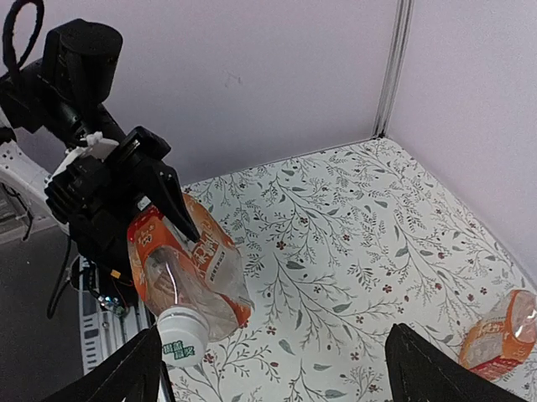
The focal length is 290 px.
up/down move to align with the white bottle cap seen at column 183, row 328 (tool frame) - Down 0.03 m.
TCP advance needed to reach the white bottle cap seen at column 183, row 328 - 0.03 m.
